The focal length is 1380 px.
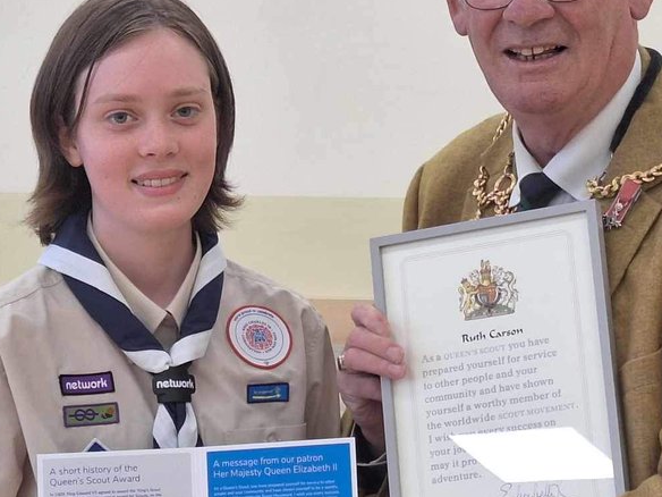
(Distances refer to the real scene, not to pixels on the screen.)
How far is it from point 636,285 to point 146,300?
2.07ft

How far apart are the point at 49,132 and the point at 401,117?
5825mm

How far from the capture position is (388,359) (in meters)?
1.66

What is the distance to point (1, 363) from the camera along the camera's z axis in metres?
1.69

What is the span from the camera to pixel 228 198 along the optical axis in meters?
1.98

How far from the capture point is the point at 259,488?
167cm

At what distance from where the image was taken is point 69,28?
1.78 metres

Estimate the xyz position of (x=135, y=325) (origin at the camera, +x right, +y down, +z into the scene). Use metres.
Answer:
(-0.25, 0.10, 1.75)

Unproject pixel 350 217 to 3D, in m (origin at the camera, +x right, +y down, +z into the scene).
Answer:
(0.11, -0.17, 7.65)

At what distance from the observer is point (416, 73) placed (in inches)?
296

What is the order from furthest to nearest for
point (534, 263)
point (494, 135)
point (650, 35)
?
point (650, 35) → point (494, 135) → point (534, 263)

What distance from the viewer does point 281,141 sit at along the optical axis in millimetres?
7751

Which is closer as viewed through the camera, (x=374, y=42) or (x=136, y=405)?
(x=136, y=405)

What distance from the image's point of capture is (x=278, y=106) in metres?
7.73

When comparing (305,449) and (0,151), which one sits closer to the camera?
(305,449)

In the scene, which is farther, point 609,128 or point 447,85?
point 447,85

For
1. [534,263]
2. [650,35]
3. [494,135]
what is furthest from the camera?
[650,35]

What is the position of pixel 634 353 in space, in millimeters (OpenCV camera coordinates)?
(351, 121, 1583)

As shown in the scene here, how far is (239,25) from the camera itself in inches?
304

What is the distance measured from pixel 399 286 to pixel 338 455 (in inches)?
8.7

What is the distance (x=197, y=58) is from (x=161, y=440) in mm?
491

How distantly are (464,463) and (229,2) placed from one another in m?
6.33

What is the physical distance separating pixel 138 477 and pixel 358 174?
19.9ft
